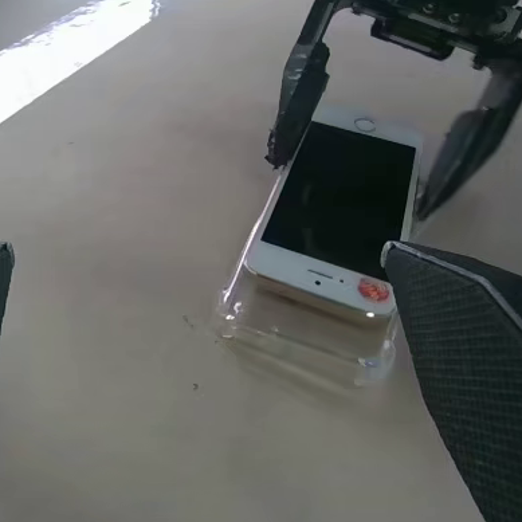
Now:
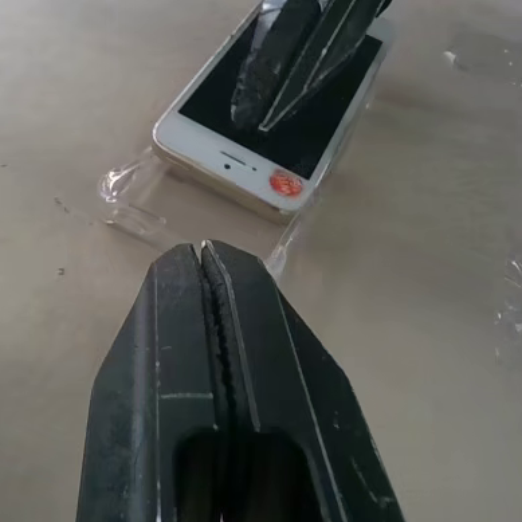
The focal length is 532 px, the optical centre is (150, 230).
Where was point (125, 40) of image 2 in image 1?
[235, 162]
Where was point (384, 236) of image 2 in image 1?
hidden
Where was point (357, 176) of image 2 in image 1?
hidden
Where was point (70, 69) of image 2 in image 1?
[188, 189]
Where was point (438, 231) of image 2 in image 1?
out of view
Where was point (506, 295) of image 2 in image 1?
out of view
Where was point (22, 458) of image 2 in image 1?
out of view
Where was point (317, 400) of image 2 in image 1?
on the gripper
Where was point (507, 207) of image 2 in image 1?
out of view
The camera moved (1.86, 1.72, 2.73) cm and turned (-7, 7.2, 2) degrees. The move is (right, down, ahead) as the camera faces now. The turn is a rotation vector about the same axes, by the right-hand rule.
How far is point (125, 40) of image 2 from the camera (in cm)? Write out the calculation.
Same point in image 1: (235, 162)
Lens distortion: small
Without the rotation = (235, 162) rotated by (7, -7.2, -2) degrees = (165, 94)
Shift in y = 94 - 40 = 54 px
Pixels from centre = 94 - 230 = -136 px
Depth = (focal length · move down - pixels from centre · move ahead) / shift = (532 · 1.72 - (-136) · 2.73) / 54 = (915.04 - (-371.28)) / 54 = 1286.32 / 54 = 23.8 cm
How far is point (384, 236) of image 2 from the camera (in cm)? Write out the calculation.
Same point in image 1: hidden, so can't triangulate
Depth by eye ≈ 17.7 cm
